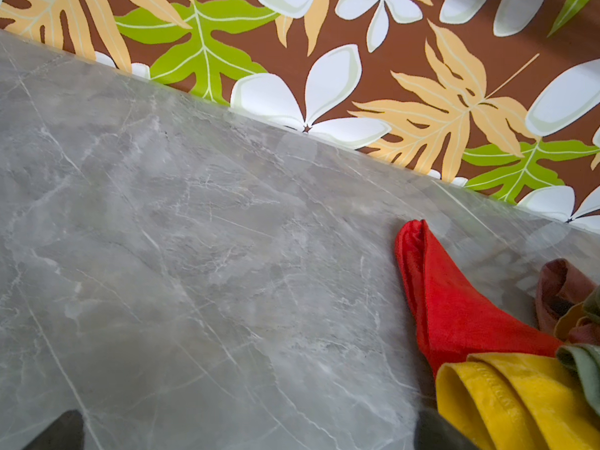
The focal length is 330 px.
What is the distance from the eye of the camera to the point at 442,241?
439 millimetres

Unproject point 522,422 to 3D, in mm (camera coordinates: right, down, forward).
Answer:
(138, 117, 230)

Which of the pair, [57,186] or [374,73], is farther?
[374,73]

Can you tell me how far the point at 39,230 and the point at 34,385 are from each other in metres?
0.11

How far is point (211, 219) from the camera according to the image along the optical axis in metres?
0.30

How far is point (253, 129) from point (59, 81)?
21.9 cm

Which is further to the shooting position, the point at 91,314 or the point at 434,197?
the point at 434,197

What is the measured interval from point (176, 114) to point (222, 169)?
0.09 metres

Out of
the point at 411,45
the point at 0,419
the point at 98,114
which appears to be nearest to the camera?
the point at 0,419

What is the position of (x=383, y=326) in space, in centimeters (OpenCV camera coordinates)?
(7.2, 8.7, 31.4)

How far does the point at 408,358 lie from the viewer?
305 mm

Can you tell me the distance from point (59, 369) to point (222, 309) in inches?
4.49

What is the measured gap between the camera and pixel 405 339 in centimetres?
31.6

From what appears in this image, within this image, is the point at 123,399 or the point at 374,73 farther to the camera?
the point at 374,73

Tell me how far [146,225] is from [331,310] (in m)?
0.17

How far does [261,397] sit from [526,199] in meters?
0.58

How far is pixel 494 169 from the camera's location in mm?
576

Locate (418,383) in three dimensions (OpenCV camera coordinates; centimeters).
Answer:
(9.6, 12.5, 29.2)

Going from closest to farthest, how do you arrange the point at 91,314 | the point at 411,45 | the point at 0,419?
the point at 0,419 < the point at 91,314 < the point at 411,45

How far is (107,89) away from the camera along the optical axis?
13.77 inches

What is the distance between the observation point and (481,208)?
1.755 ft

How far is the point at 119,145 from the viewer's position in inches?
12.16

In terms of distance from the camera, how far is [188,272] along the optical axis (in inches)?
10.16
